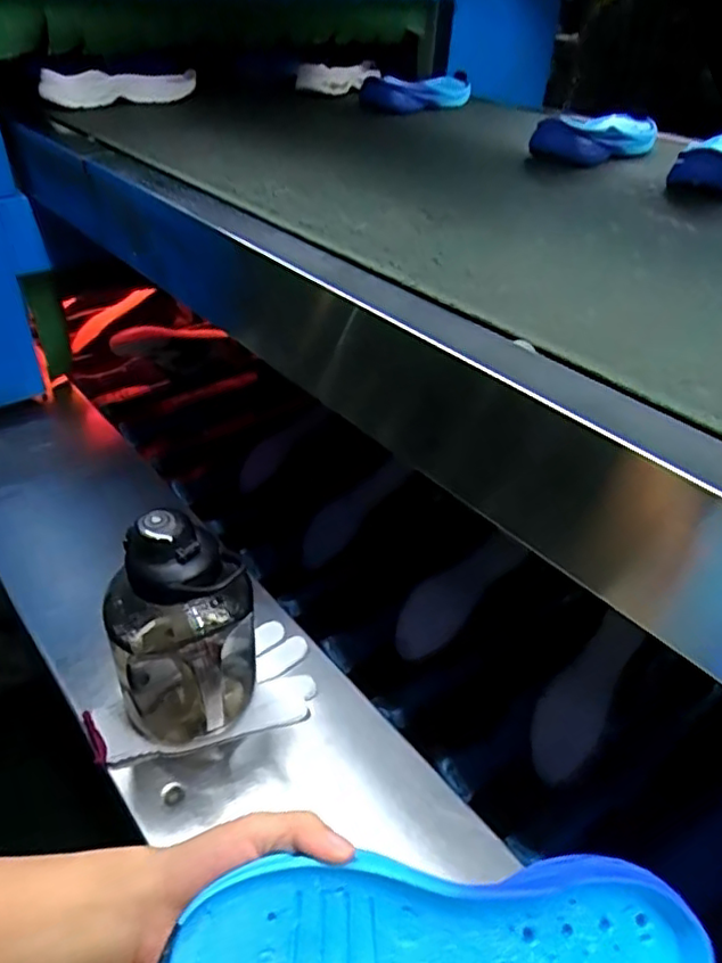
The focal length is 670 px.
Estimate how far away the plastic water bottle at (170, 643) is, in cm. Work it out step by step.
Edges: (167, 508), (176, 748)
Actual span ≈ 21.2 cm
Span in pixels = √((176 - 167)² + (748 - 508)²) = 240 px
Depth = focal length × actual span / span in pixels = 670 × 21.2 / 240 = 59.2 cm
